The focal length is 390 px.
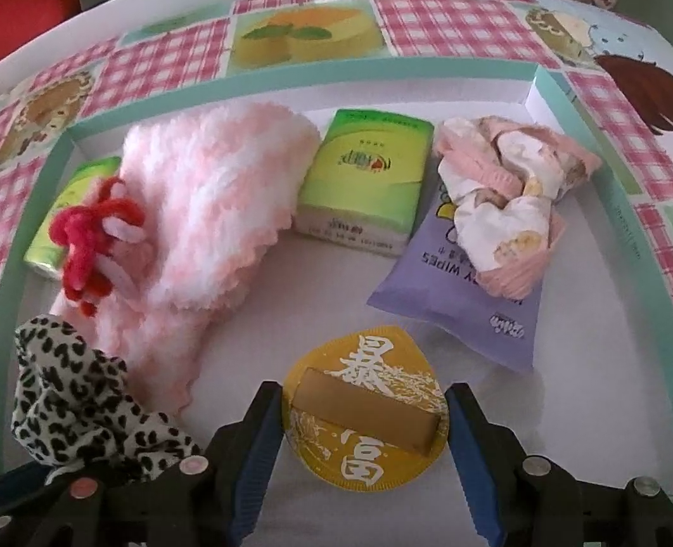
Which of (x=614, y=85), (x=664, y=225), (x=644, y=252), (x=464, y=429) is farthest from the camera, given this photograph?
(x=614, y=85)

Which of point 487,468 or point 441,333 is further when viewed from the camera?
point 441,333

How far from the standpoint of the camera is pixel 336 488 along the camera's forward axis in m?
0.118

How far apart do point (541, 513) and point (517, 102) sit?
0.219m

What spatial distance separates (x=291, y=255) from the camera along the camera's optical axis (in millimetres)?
160

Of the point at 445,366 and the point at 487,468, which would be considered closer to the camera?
the point at 487,468

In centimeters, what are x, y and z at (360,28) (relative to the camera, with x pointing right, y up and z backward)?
(1.5, 18.4, -25.1)

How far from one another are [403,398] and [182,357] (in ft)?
0.266

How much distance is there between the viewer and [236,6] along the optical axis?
0.290m

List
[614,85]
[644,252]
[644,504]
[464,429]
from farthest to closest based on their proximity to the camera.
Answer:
[614,85], [644,252], [464,429], [644,504]

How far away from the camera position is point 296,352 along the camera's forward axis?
0.141 m

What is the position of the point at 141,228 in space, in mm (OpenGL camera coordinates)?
(-73, 17, -132)

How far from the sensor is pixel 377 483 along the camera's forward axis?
101mm

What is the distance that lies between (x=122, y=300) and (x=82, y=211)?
38mm

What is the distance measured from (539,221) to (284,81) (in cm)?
15.1

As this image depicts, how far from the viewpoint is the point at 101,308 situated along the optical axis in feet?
0.443

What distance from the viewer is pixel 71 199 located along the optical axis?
0.156 metres

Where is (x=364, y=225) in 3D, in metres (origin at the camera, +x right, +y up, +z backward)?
(0.010, 0.018, -0.144)

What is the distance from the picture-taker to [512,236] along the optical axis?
0.365ft

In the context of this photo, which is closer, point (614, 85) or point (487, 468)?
point (487, 468)

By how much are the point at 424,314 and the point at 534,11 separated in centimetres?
33.0

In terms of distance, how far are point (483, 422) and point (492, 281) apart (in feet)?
0.141

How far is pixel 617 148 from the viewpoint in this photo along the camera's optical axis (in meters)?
0.184
